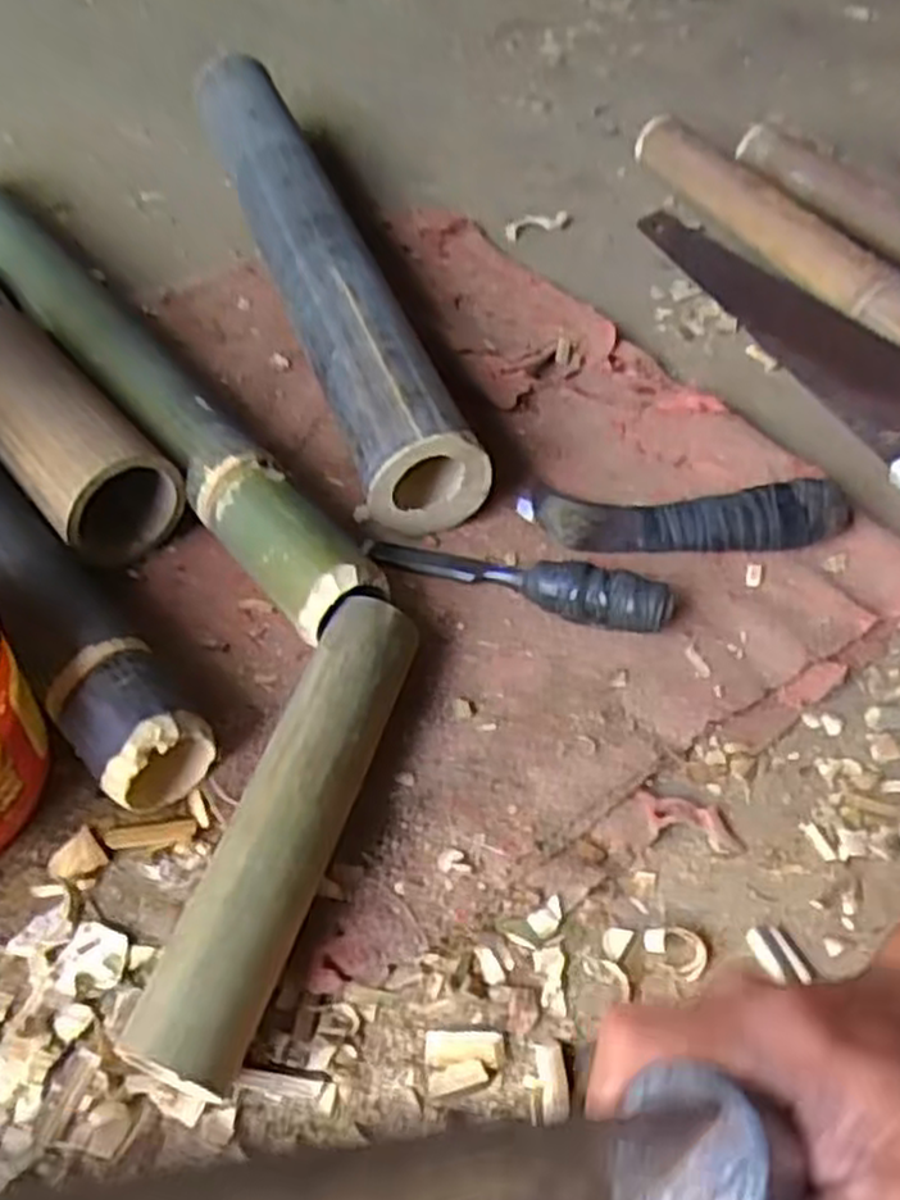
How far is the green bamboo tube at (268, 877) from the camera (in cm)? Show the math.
Opposite edges: (401, 611), (166, 1081)
Real size ≈ 26.7 cm
Size in pixels = sqrt((401 - 166)^2 + (1081 - 611)^2) = 525 px
Focal length ≈ 940 px
Distance = focal length * real size / size in pixels = 940 * 26.7 / 525 = 47.8 cm
